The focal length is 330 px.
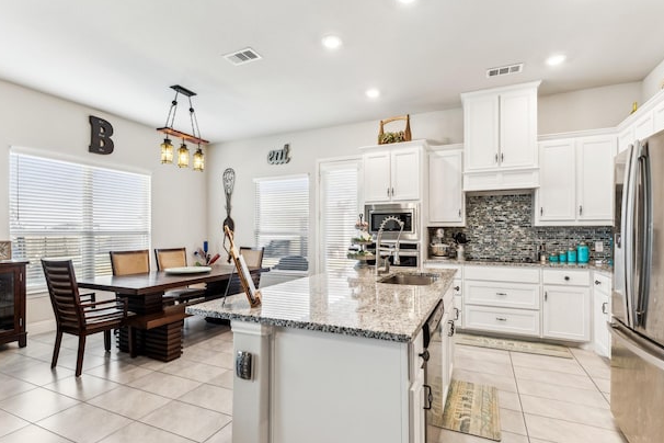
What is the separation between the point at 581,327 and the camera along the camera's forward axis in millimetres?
3360

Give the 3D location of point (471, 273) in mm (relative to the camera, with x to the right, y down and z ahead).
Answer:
(1609, 598, 3783)

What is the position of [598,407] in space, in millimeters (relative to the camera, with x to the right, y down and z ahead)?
(1890, 1314, 2309)

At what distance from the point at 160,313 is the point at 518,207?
4.22m

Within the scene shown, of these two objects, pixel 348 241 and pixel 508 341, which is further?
pixel 348 241

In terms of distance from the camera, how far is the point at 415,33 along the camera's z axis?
269 cm

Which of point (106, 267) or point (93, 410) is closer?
point (93, 410)

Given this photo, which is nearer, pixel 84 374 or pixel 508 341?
pixel 84 374

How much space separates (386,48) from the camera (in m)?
2.93

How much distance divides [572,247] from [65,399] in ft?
16.6

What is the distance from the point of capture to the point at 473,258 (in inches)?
168

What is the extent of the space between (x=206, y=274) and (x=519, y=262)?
3636 millimetres

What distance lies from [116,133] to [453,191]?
4700 mm

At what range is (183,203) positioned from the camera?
5845 millimetres

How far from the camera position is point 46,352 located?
3364 millimetres

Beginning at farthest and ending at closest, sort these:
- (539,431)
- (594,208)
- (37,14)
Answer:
1. (594,208)
2. (37,14)
3. (539,431)

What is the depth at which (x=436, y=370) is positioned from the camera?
1769 millimetres

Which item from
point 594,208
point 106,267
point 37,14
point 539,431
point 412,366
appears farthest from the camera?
point 106,267

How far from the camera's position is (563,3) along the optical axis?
91.0 inches

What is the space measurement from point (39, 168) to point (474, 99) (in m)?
5.18

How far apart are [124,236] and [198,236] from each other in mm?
1352

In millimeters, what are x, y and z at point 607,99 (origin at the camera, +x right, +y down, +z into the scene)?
(3109, -1377, 3681)

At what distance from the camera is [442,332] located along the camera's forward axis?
2.00 metres
